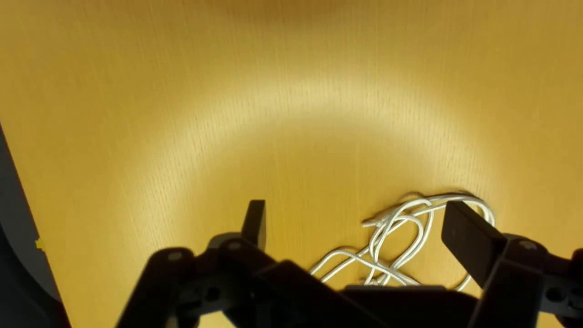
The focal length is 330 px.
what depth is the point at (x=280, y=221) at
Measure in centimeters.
47.1 cm
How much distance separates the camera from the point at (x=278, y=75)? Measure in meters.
0.385 m
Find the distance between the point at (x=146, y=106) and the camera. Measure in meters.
0.401 m
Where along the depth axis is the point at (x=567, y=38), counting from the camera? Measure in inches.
14.5 in
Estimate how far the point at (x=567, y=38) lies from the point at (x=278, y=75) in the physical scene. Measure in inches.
12.6 in
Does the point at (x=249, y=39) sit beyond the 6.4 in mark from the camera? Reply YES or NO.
YES
